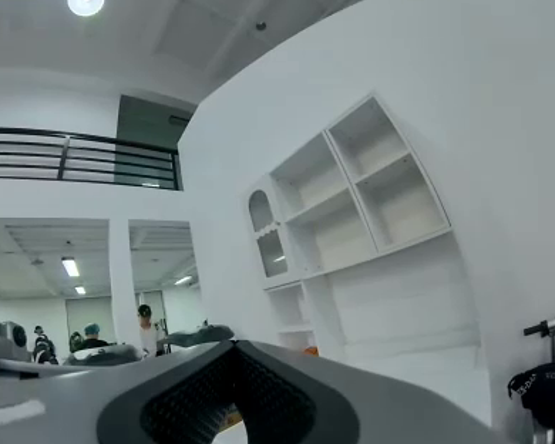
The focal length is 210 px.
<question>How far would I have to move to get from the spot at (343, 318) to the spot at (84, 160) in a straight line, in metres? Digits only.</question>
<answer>3.05</answer>
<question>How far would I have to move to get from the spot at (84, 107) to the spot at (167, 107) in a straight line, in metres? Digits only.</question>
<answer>1.81</answer>
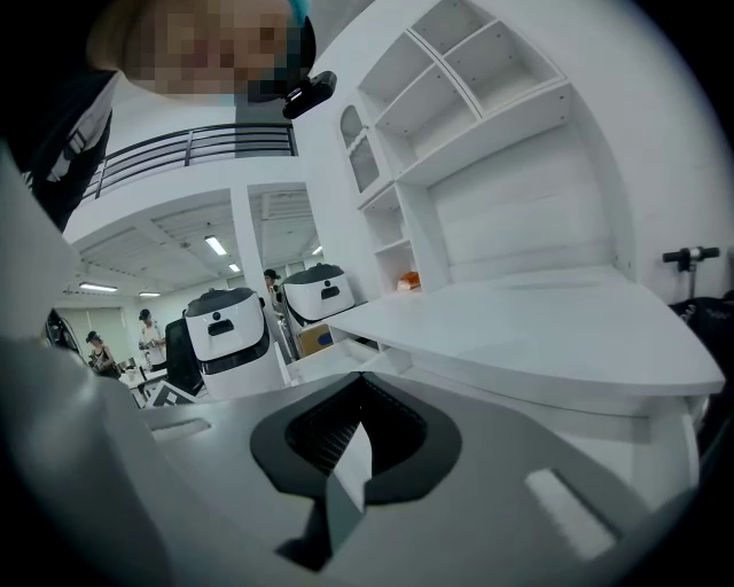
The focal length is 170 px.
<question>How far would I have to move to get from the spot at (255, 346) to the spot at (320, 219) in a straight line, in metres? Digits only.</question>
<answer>1.48</answer>
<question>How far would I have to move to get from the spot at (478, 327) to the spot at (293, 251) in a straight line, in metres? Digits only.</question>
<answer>5.15</answer>
